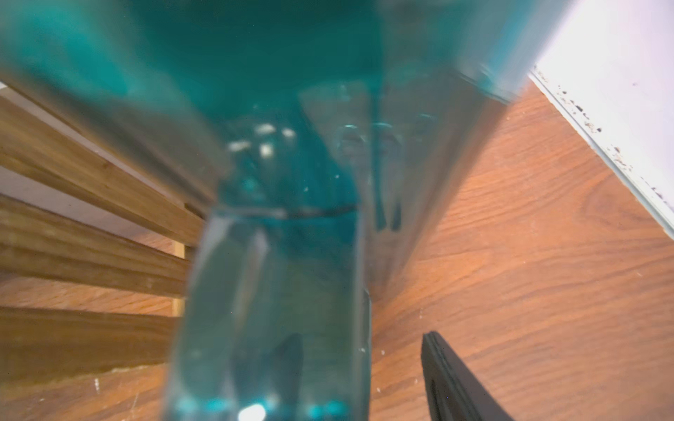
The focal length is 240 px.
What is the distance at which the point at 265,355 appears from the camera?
64mm

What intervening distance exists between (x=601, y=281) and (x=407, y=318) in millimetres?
135

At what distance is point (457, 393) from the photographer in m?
0.06

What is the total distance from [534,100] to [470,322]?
21.2cm

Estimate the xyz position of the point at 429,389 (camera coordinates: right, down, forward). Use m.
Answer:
(0.029, 0.060, 0.085)

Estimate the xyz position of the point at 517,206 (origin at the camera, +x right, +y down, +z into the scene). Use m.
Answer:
(0.135, -0.004, 0.189)

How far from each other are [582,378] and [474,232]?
99mm

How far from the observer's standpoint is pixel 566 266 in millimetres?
168

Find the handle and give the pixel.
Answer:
[269,292]

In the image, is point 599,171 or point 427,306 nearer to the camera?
point 427,306

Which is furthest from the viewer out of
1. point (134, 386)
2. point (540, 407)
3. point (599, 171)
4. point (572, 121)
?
point (572, 121)

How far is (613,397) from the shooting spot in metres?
0.14

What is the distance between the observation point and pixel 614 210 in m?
0.18

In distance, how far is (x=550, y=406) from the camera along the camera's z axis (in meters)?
0.14

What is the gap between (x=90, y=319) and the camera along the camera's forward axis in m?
0.10

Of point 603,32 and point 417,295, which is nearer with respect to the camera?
point 417,295

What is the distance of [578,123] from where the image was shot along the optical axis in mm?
217

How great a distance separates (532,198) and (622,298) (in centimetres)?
8.0
